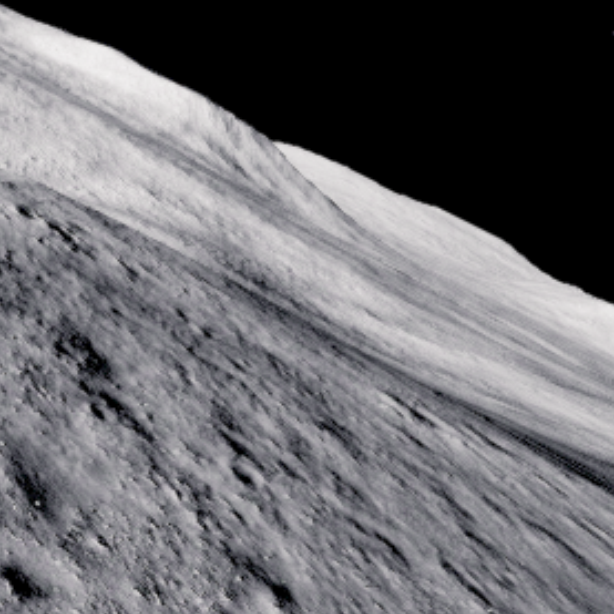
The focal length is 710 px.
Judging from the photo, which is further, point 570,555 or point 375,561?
point 570,555

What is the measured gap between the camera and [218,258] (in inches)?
2709

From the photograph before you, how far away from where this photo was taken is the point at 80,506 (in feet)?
23.0

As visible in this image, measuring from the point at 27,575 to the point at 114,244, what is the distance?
15.0 meters

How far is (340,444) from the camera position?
13406mm

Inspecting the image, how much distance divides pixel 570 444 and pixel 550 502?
35.2m

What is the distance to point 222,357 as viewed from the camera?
14612mm

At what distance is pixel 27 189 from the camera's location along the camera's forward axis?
2175 cm

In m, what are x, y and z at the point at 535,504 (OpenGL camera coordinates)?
(4.55, -3.88, -16.92)

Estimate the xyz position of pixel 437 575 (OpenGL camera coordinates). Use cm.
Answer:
(154, -331, -1037)

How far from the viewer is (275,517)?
923cm

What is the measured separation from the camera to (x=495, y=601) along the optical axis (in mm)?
10618

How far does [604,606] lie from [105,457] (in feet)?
28.4

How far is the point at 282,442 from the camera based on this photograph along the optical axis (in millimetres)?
11862

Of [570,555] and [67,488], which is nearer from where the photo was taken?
[67,488]

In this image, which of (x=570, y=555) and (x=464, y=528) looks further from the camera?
(x=570, y=555)

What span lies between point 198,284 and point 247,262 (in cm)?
5754

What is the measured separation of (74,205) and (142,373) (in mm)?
14948

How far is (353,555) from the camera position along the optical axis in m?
9.48

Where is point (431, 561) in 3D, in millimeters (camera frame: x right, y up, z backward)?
(1504, -3242, -10668)

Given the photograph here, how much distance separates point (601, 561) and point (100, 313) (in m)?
10.4

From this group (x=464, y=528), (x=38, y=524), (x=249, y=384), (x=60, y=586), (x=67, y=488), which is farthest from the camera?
(x=249, y=384)

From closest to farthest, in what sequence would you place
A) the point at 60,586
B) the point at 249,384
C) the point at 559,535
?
the point at 60,586
the point at 249,384
the point at 559,535
